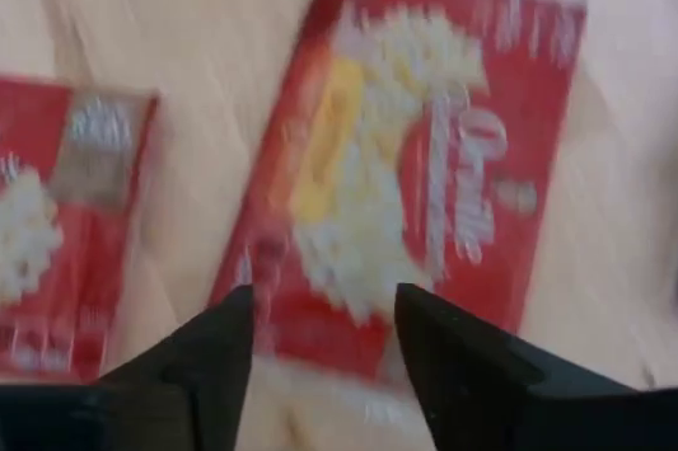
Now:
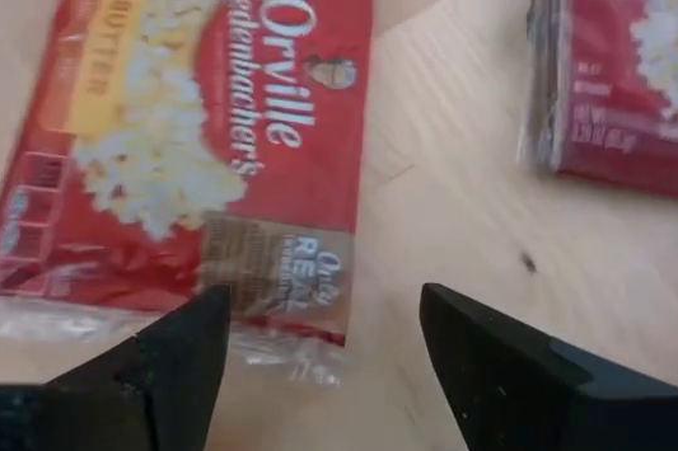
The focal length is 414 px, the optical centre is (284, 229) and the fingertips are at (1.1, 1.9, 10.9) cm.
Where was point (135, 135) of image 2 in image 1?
[346, 227]
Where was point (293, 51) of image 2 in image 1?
[483, 170]
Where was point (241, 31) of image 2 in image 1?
[440, 145]
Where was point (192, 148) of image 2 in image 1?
[392, 245]
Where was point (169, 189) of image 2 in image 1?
[372, 283]
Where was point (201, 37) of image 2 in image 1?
[405, 146]
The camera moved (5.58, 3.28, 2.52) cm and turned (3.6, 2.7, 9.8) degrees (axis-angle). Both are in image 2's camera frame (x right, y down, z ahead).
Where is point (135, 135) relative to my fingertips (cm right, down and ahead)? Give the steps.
Same point in image 1: (346, 227)
Lens distortion: small
With the camera's turn undone = (346, 227) rotated by (-3.6, -2.7, -9.8) degrees = (327, 244)
Parallax in x = 327 - 135 = 192 px
Pixels from centre = 327 - 284 = 43 px
Depth = (focal length × move right - pixels from centre × move ahead) / parallax = (414 × 5.58 - 43 × 2.52) / 192 = (2310.12 - 108.36) / 192 = 2201.76 / 192 = 11.5 cm
Right of the camera = (x - centre x) × depth / focal length = (135 - 284) × 11.5 / 414 = -4.1 cm
Down from the camera = (y - centre y) × depth / focal length = (135 - 229) × 11.5 / 414 = -2.6 cm
From the fingertips = (right, down, depth) - fingertips = (-4.1, -2.6, 11.5) - (1.1, 1.9, 10.9) = (-5.2, -4.5, 0.6) cm
Between the fingers? no
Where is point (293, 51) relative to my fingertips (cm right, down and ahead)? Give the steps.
Same point in image 1: (483, 170)
Lens distortion: small
With the camera's turn undone = (483, 170) rotated by (-3.6, -2.7, -9.8) degrees = (448, 167)
Parallax in x = 448 - 293 = 155 px
Pixels from centre = 448 - 284 = 164 px
Depth = (focal length × move right - pixels from centre × move ahead) / parallax = (414 × 5.58 - 164 × 2.52) / 155 = (2310.12 - 413.28) / 155 = 1896.84 / 155 = 12.2 cm
Right of the camera = (x - centre x) × depth / focal length = (293 - 284) × 12.2 / 414 = 0.3 cm
Down from the camera = (y - centre y) × depth / focal length = (51 - 229) × 12.2 / 414 = -5.2 cm
From the fingertips = (right, down, depth) - fingertips = (0.3, -5.2, 12.2) - (1.1, 1.9, 10.9) = (-0.8, -7.1, 1.3) cm
Between the fingers? no
